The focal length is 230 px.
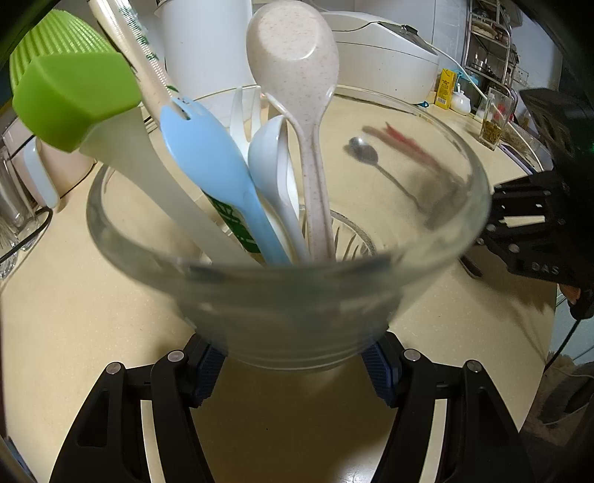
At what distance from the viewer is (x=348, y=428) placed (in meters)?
0.087

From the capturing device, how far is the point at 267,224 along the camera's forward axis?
2.68 inches

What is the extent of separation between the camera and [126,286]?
0.139 metres

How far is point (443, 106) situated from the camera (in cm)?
45.9

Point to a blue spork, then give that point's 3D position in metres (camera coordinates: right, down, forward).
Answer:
(208, 164), at (-0.021, -0.022, 0.052)

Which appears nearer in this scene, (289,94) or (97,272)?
(289,94)

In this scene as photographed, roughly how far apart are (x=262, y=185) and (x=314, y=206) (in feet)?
0.064

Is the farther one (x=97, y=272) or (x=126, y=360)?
(x=97, y=272)

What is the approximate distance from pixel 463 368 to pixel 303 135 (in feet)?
0.329

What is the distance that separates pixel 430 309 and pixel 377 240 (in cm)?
6.4

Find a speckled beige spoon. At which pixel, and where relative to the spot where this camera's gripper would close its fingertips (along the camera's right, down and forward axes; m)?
(297,67), offset (0.002, -0.090, -0.078)

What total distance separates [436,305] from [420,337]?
2.7cm

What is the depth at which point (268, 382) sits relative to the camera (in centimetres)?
10.4

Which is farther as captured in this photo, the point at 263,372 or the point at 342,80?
the point at 342,80

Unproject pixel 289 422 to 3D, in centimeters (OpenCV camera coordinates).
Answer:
(-0.1, 8.5, 9.1)

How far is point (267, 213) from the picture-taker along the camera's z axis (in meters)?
0.068

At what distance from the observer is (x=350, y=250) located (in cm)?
15.6

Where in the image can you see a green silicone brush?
(71,93)

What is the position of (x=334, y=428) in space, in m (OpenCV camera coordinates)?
(0.022, 0.088, 0.087)

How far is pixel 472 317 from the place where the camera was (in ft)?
0.383

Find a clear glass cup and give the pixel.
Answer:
(290, 294)
